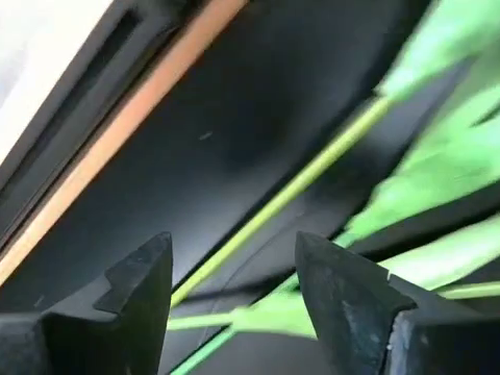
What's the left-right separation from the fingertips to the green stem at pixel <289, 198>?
right by 0.020 m
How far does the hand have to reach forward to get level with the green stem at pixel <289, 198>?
~0.025 m
